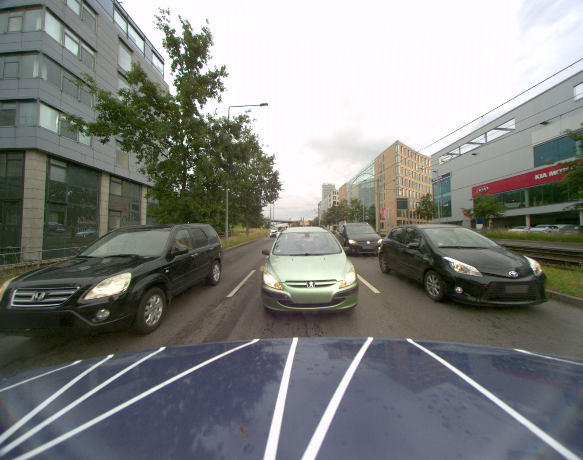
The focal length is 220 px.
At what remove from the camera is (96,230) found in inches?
793

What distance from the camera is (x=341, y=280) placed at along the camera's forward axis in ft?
12.1

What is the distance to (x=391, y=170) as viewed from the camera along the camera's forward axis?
7230 cm

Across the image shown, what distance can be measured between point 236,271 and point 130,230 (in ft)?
70.9

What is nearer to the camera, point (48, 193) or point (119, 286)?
point (119, 286)

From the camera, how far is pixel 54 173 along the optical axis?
1680cm

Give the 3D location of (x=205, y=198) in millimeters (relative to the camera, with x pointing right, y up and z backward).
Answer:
(-4813, 1767, -12617)

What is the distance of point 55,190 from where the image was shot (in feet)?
55.3

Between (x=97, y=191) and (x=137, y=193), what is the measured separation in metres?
4.71

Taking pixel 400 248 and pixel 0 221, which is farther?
pixel 0 221

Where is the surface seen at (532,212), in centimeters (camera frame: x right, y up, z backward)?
(3499, 253, -3123)

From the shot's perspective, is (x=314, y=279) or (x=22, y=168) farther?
(x=22, y=168)

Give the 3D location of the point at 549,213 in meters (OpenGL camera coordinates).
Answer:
(38.67, 2.40, -32.15)

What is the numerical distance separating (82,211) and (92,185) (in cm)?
247

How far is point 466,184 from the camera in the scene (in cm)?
4302

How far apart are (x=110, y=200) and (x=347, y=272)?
25.6 meters

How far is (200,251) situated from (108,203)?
22.0 meters

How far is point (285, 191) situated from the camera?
89.6ft

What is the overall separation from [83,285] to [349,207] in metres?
78.0

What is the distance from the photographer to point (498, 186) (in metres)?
36.2

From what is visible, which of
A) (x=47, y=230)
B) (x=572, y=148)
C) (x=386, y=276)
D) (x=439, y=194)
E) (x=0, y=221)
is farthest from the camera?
(x=439, y=194)

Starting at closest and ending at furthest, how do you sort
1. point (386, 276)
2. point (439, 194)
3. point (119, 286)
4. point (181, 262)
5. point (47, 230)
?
point (119, 286) < point (181, 262) < point (386, 276) < point (47, 230) < point (439, 194)

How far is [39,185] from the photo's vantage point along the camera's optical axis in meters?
15.7
